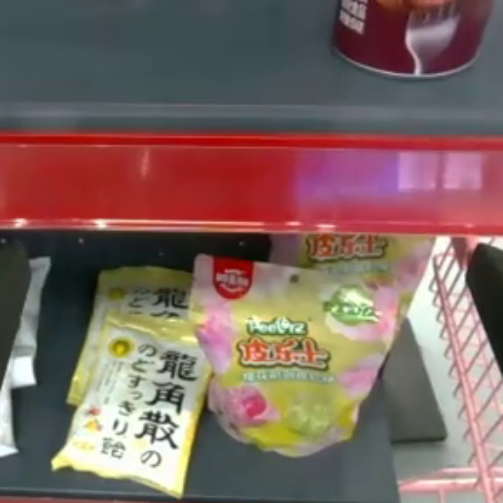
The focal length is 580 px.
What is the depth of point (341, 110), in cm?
22.7
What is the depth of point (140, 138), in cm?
22.7
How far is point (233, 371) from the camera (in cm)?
52.1
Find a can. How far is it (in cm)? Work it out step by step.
Pixel: (416, 9)
Edges: (336, 22), (486, 22)
Size in pixels = 486 - 336 = 150 px
Physical size: about 6.0 cm
Distance = focal length * physical size / size in pixels = 580 * 6.0 / 150 = 23.2 cm
